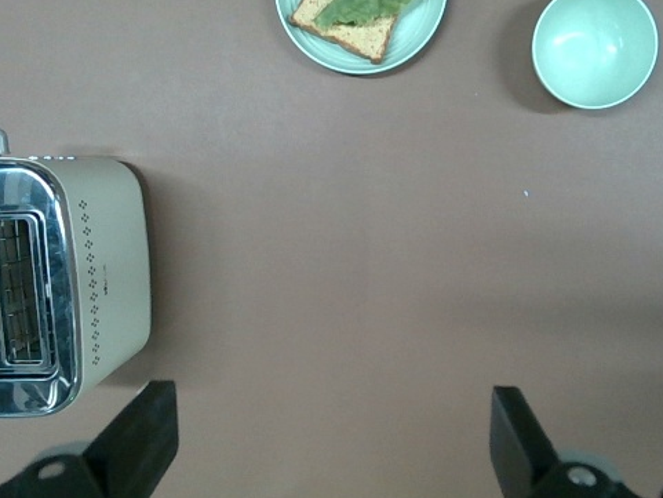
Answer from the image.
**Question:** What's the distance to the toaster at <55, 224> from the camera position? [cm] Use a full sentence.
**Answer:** Relative to the camera, the toaster at <55, 224> sits at a depth of 49.0cm.

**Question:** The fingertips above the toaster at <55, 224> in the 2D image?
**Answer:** No.

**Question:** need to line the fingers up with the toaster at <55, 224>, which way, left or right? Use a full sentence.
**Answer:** To line up with the toaster at <55, 224>, the gripper must shift left.

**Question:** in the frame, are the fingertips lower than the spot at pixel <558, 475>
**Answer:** No.

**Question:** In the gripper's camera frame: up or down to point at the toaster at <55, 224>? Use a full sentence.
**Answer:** Per the wrist feed, pointing the jaws at the toaster at <55, 224> needs a move up.

